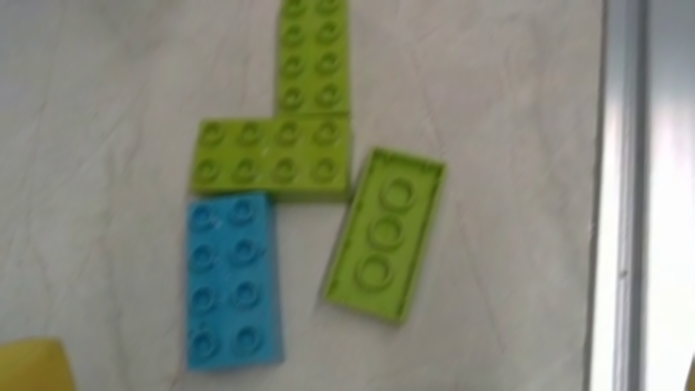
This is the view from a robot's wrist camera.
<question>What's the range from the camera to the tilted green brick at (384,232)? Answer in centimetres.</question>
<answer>24.2 cm</answer>
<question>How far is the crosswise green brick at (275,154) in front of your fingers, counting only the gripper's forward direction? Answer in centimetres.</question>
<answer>15.3 cm</answer>
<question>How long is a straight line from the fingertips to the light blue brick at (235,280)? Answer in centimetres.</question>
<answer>14.8 cm</answer>
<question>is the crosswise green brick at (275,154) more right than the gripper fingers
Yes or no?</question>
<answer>no</answer>
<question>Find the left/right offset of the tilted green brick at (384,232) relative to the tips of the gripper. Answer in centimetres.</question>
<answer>0.3 cm right</answer>
